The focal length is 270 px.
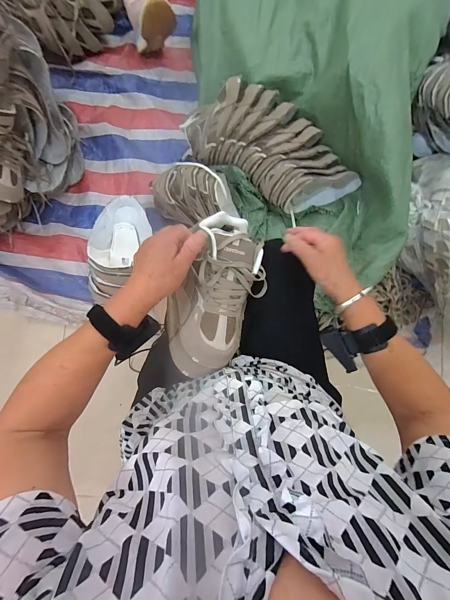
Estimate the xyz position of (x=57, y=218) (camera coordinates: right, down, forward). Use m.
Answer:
(-0.524, -0.255, 0.833)

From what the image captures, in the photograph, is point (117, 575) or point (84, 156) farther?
point (84, 156)

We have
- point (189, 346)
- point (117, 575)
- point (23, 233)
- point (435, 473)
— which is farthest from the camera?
point (23, 233)

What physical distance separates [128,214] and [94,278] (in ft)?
0.68

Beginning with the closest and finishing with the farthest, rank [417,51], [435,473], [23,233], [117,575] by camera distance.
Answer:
1. [117,575]
2. [435,473]
3. [417,51]
4. [23,233]

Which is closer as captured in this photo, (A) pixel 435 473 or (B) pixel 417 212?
(A) pixel 435 473

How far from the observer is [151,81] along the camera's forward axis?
89.3cm

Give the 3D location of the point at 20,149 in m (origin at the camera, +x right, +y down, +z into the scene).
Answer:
(-0.520, -0.383, 0.676)

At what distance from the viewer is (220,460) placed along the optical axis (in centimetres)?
24.1

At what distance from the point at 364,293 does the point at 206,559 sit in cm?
32.5

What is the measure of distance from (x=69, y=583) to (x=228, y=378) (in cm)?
22.6

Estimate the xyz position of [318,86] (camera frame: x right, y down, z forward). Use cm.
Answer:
(24.2, -54.9, 68.4)

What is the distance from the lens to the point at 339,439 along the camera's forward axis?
271 mm

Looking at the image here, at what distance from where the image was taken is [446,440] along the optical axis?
0.27 m

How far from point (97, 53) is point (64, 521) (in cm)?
123.6

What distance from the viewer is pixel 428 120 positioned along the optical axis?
30.19 inches

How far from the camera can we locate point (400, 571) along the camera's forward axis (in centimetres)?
16.0

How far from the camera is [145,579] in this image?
0.16m

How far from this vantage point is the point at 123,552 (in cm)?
17.7

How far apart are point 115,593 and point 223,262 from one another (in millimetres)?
333

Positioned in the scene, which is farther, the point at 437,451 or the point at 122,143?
the point at 122,143

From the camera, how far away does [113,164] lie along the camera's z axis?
0.86 meters

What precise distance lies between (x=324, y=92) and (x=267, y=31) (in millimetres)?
229
